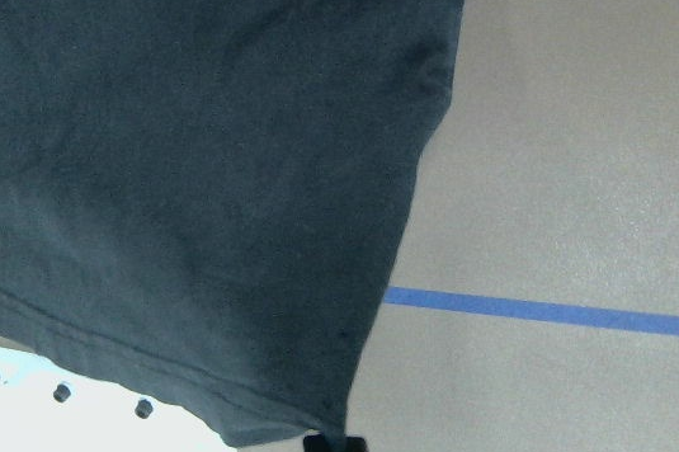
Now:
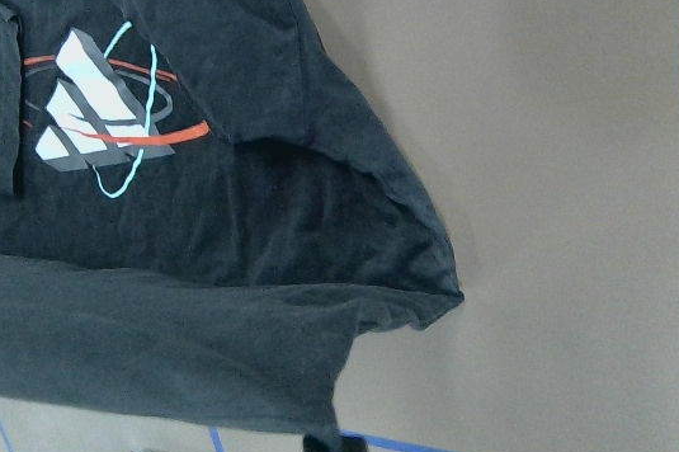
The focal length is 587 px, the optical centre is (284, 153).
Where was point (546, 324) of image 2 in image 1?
[597, 47]
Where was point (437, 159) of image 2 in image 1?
out of view
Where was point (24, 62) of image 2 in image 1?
out of view
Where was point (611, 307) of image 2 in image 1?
out of view
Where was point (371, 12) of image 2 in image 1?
out of view
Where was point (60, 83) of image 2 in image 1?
out of view
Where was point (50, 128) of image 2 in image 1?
out of view
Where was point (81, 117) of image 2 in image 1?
out of view
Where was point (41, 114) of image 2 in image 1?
out of view
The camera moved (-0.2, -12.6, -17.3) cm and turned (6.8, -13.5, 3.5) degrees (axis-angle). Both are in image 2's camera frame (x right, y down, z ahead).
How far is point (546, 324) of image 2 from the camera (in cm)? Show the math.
Same point in image 1: (597, 47)
Lens distortion: small
Corrected for the turn = (597, 47) rotated by (-6.8, 13.5, -3.5) degrees = (789, 79)
Shift in y = 79 - 324 = -245 px
Pixels from centre = 79 - 153 = -74 px
Depth = (focal length × move down - pixels from centre × move ahead) / shift = (587 × (-12.6) - (-74) × (-17.3)) / (-245) = (-7396.2 - 1280.2) / (-245) = -8676.4 / (-245) = 35.4 cm
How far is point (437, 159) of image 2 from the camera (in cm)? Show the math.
Same point in image 1: out of view, so can't triangulate
Depth by eye ≈ 35.5 cm
